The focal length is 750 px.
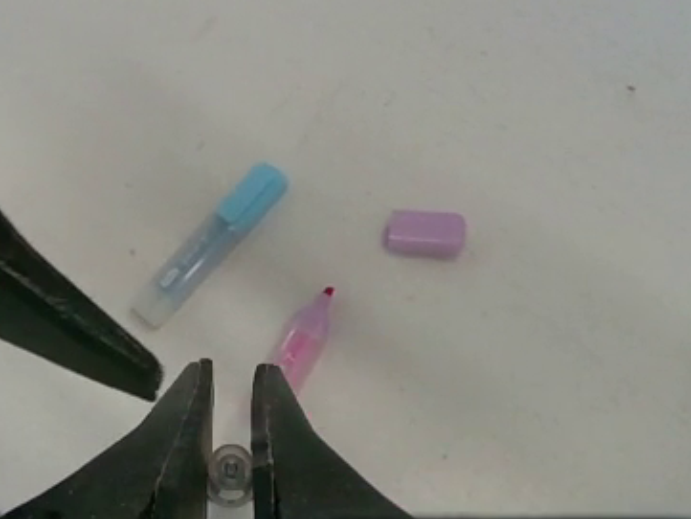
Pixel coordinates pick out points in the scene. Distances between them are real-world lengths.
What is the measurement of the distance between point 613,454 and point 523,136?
18.7 centimetres

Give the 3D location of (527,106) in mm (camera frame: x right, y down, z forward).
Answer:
(107, -91, 465)

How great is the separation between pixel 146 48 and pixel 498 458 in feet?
1.147

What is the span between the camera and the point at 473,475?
381 mm

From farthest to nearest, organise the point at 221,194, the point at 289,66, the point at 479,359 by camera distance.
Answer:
the point at 289,66 > the point at 221,194 > the point at 479,359

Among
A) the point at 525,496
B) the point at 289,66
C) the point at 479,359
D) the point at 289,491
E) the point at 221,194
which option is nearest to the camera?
the point at 289,491

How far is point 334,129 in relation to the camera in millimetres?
471

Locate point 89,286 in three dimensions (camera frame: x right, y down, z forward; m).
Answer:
(-0.156, 0.016, 0.444)

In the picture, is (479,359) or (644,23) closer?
(479,359)

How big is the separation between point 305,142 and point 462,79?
104 millimetres

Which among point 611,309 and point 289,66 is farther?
point 289,66

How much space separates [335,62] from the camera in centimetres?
49.1

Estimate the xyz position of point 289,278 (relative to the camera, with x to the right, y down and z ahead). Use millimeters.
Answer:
(-33, 11, 433)

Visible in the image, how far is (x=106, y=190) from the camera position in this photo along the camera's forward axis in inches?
18.46

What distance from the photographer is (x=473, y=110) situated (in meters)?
0.467

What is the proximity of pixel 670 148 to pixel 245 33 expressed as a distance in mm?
272

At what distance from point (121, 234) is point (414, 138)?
0.618 feet

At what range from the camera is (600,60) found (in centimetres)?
47.3

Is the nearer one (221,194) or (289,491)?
(289,491)

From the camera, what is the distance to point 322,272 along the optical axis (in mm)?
433

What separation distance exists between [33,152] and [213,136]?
0.124 metres

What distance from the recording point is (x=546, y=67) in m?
0.474

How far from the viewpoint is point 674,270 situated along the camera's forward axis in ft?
1.364
